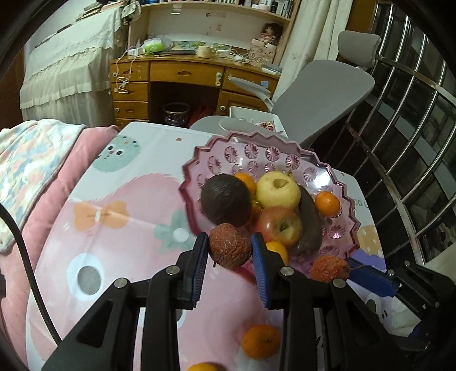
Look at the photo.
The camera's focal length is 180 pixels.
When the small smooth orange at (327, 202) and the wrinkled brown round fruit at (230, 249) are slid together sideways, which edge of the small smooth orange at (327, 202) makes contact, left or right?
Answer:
left
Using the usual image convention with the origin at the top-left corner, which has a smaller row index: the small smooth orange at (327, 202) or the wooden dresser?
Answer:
the wooden dresser
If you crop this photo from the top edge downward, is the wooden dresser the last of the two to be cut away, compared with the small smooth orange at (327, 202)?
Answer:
no
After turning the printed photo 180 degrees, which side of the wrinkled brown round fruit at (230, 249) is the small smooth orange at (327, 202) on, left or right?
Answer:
left
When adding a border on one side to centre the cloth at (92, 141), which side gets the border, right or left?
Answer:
left
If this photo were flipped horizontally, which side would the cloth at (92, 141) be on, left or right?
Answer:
right
